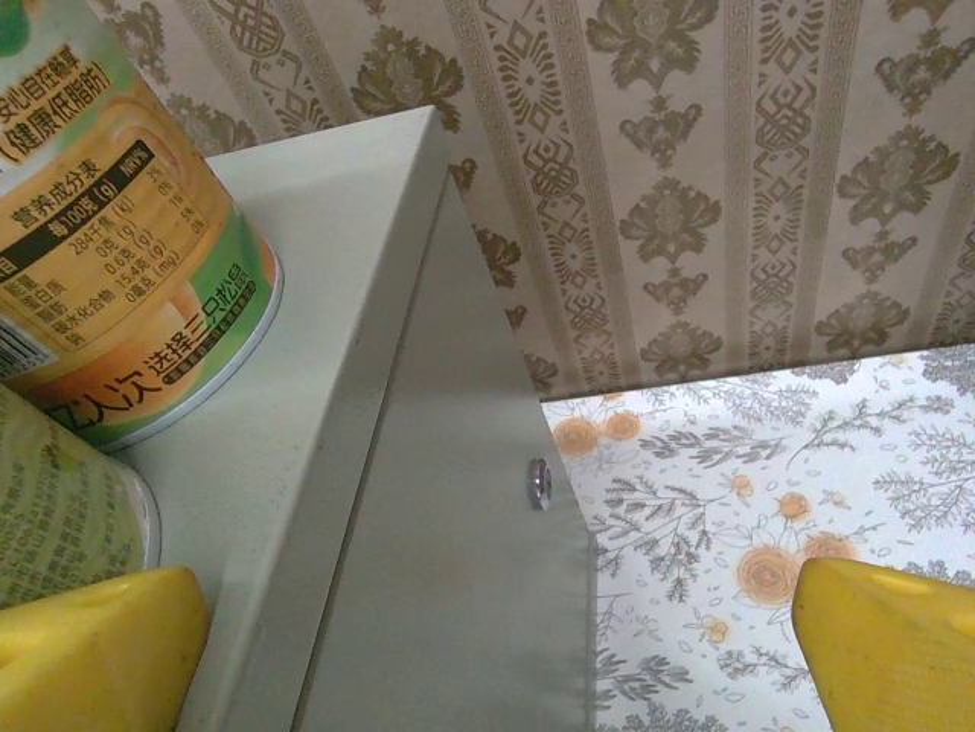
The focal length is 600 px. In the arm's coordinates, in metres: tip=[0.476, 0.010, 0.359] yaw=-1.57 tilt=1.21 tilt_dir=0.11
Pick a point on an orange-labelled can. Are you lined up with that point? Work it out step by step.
Orange-labelled can: at (122, 260)
Where the gripper would land if lowered vertically: below the image
Error right in the image ≈ -0.059 m
Error up in the image ≈ 0.053 m
Image right, in the arm's axes = (cos(yaw), sin(yaw)) = (cos(-1.57), sin(-1.57)) = (0.001, -1.000)
Image up, in the arm's axes = (-sin(yaw), cos(yaw)) = (1.000, 0.001)
Move = error right × image right + error up × image up = -0.059 × (0.001, -1.000) + 0.053 × (1.000, 0.001) = (0.053, 0.059) m
Goal = tip + move = (0.476, 0.010) + (0.053, 0.059) = (0.529, 0.069) m
Distance to move = √(0.053² + 0.059²) = 0.079 m
Lined up (within 0.02 m)? 0.079 ≥ 0.02, so no
